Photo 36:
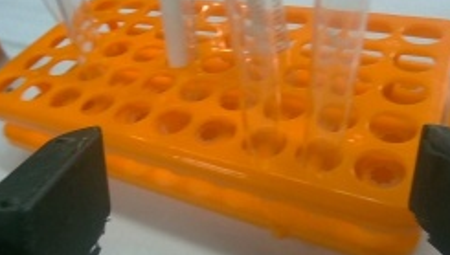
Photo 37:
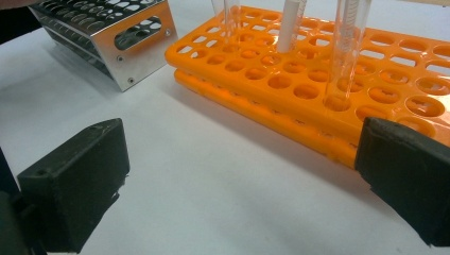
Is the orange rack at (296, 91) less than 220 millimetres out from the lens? Yes
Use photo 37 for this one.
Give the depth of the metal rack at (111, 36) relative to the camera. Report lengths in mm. 247 millimetres
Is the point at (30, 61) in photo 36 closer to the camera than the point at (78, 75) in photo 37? Yes
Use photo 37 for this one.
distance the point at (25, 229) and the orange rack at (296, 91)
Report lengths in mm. 165 millimetres
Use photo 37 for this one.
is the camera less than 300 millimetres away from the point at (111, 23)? Yes
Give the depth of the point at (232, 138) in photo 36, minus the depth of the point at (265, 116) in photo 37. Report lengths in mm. -25 millimetres
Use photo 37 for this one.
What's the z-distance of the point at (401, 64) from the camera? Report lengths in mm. 174 millimetres
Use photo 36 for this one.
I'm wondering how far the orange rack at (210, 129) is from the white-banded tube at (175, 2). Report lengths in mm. 62 millimetres
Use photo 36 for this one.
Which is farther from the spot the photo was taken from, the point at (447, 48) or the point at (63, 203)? The point at (447, 48)
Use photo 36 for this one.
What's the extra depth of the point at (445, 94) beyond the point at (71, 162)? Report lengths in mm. 82 millimetres
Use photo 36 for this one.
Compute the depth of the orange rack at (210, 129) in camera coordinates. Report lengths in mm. 176 millimetres
